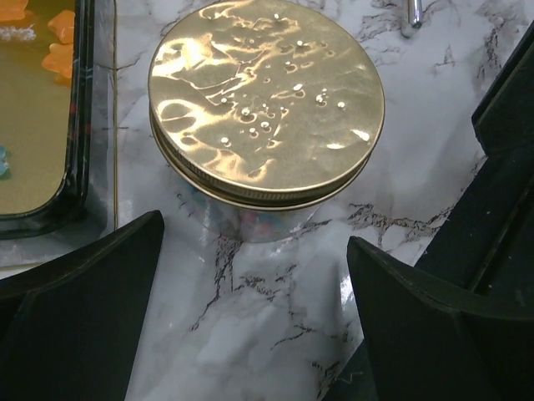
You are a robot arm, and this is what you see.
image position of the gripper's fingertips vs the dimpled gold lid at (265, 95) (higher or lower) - lower
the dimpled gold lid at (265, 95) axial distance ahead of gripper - 0.017 m
